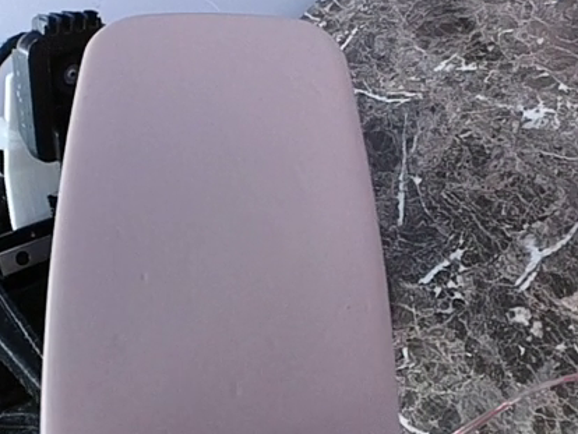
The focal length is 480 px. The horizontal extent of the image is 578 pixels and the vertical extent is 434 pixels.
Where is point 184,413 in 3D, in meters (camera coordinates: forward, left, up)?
(0.080, 0.018, -0.036)

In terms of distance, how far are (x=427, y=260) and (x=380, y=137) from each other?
0.455 feet

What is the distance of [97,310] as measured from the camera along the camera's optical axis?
0.08 metres

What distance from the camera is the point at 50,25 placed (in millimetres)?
140

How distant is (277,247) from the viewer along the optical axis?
3.78 inches

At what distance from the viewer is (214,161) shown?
10.1 centimetres

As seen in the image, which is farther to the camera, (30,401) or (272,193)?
(30,401)

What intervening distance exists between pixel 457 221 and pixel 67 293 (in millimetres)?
307

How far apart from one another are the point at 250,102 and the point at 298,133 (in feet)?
0.04

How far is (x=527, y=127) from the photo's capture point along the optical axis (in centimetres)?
33.9

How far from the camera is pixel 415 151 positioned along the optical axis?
0.40 m

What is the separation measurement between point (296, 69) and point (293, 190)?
35 mm

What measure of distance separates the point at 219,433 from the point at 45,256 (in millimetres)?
126

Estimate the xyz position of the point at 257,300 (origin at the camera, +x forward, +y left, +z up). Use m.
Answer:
(0.091, 0.006, -0.016)

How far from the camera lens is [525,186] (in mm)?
318

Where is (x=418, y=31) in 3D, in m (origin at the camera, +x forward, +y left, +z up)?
(0.472, -0.139, 0.196)

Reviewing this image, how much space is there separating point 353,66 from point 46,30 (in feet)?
1.35

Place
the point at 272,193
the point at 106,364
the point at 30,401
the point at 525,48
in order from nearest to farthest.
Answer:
the point at 106,364, the point at 272,193, the point at 30,401, the point at 525,48

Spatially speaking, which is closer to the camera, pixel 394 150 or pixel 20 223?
pixel 20 223

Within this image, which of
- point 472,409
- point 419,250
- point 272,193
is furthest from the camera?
point 419,250

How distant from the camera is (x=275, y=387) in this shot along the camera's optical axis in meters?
0.09

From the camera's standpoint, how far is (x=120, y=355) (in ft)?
0.27

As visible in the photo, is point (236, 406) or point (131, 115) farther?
point (131, 115)
